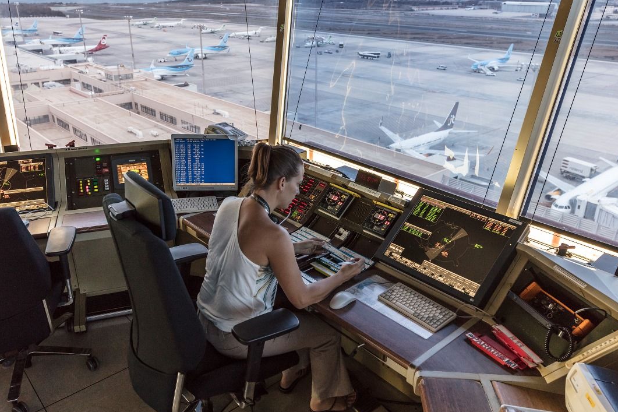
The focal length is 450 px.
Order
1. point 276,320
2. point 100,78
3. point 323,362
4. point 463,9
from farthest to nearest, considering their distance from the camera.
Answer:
1. point 100,78
2. point 463,9
3. point 323,362
4. point 276,320

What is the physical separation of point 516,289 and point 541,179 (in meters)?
0.81

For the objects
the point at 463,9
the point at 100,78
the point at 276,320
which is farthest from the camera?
the point at 100,78

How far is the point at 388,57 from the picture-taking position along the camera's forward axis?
298 cm

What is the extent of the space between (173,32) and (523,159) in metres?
2.71

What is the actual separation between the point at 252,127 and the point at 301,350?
229cm

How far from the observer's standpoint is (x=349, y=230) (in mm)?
2388

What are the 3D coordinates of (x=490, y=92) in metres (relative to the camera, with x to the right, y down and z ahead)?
(1.01, -0.63, 2.53)

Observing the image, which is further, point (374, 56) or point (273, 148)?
point (374, 56)

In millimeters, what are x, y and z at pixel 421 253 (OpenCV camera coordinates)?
(517, 219, 2074)

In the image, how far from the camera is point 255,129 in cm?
384

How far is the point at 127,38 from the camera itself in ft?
11.2

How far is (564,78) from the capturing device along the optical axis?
220 centimetres

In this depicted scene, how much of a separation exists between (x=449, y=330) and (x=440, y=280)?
0.84 ft

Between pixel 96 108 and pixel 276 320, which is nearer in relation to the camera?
pixel 276 320

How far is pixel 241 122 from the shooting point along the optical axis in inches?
151

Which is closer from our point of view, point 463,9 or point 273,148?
point 273,148

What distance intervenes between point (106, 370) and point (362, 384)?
1407 mm

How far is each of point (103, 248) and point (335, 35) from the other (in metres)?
2.18

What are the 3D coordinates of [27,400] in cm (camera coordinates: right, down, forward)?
(-143, 99, 224)

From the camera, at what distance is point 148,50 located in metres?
3.46

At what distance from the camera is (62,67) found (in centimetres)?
331

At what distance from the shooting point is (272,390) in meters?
2.39
